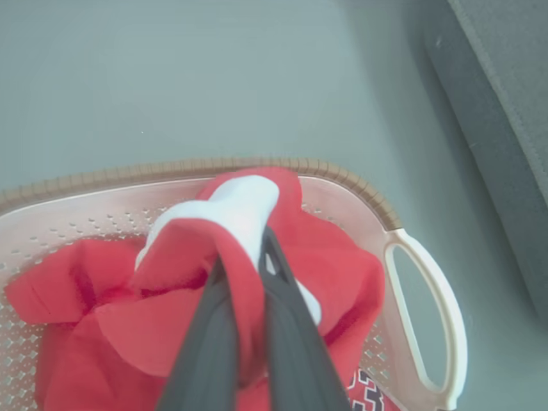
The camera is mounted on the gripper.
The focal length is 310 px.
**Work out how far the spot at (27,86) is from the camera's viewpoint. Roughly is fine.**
I'd estimate 35 cm.

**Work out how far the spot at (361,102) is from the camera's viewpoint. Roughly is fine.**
I'd estimate 49 cm.

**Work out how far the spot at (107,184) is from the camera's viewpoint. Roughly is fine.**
I'd estimate 20 cm.

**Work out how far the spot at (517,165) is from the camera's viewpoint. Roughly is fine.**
I'd estimate 34 cm.

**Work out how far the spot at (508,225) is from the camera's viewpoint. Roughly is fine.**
I'd estimate 37 cm.

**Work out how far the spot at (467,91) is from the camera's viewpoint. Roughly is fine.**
I'd estimate 38 cm.

